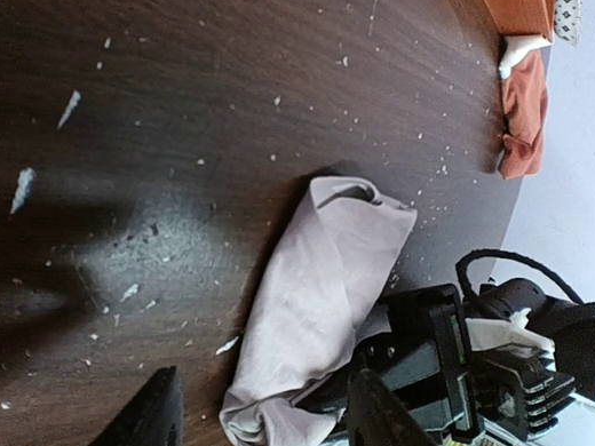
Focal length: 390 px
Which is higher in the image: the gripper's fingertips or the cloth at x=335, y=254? the cloth at x=335, y=254
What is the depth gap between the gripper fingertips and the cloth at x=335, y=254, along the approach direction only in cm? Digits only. 7.3
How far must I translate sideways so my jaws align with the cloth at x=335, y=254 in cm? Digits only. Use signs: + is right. 2.9
